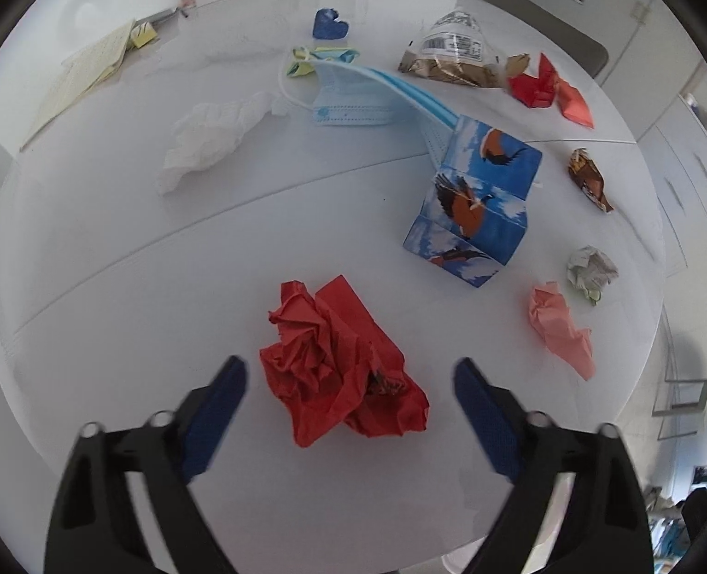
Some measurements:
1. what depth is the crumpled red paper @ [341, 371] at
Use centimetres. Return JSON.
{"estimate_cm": 9.5}
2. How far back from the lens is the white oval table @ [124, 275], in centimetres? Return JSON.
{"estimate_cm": 13.6}
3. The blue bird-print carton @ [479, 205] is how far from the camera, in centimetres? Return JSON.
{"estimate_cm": 10.8}
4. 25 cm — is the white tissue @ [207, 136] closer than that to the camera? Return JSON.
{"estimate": true}
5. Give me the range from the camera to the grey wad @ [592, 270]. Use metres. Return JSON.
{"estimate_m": 0.135}
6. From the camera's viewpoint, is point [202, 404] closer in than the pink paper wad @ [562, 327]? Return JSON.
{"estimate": true}
